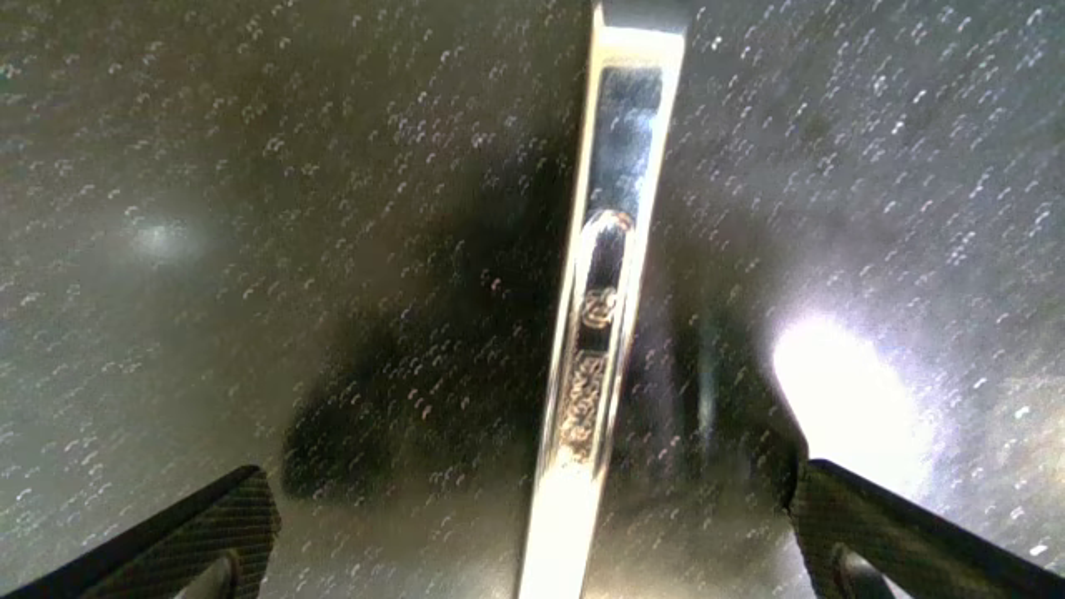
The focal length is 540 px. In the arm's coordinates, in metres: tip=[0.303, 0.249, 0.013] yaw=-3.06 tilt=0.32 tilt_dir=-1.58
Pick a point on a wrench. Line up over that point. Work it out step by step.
Wrench: pixel (608, 300)
Where the gripper would land: (523, 488)
Error right in the picture ≈ 0.015 m
Error up in the picture ≈ 0.036 m
Picture right, in the arm's axes = (cos(yaw), sin(yaw)) = (cos(-3.06), sin(-3.06)) = (-0.997, -0.082)
Picture up, in the arm's axes = (-sin(yaw), cos(yaw)) = (0.082, -0.997)
Move = error right * picture right + error up * picture up = 0.015 * (-0.997, -0.082) + 0.036 * (0.082, -0.997) = (-0.012, -0.037) m
New position = tip + move = (0.303, 0.249) + (-0.012, -0.037) = (0.291, 0.212) m
Distance to move = sqrt((-0.012)^2 + (-0.037)^2) = 0.039 m
Lined up to begin with (within 0.02 m)? 0.039 >= 0.02, so no
